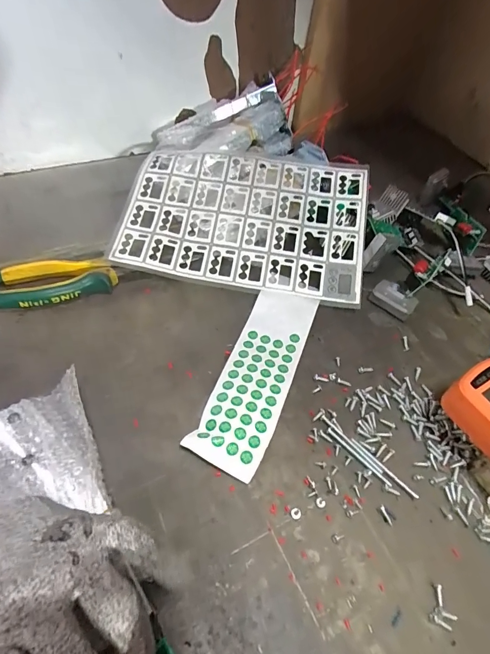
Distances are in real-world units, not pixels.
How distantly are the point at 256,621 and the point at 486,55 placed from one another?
2.381 feet

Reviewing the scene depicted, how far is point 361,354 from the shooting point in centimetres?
35.3

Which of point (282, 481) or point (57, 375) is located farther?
point (57, 375)

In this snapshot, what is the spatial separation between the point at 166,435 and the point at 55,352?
13.2cm

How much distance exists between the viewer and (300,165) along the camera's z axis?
436 millimetres

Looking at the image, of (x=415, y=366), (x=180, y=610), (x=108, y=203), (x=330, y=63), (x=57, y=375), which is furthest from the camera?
(x=330, y=63)

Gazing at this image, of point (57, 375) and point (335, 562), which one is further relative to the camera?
point (57, 375)

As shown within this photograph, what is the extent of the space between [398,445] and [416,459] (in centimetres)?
1.7

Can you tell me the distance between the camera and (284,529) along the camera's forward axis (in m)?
0.261

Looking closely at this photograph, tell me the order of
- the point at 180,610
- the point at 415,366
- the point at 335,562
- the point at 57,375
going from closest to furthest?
the point at 180,610
the point at 335,562
the point at 57,375
the point at 415,366

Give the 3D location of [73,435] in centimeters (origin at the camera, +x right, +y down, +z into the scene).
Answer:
(-12.4, 7.8, 26.4)

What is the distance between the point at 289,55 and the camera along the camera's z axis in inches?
20.80

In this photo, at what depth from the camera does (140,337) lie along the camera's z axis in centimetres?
34.0

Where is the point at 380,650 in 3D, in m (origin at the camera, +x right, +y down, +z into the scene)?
(0.083, 0.198, 0.224)

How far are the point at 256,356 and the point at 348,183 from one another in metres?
0.242

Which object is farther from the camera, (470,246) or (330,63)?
(330,63)

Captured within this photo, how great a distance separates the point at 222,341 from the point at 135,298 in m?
0.103

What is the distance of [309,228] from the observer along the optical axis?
1.341 ft

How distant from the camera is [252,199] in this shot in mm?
416

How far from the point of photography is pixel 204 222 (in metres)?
0.409

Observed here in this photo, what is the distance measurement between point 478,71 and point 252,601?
2.354ft

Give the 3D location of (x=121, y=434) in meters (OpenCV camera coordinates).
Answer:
(-0.098, 0.085, 0.290)

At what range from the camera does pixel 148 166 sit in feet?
1.385
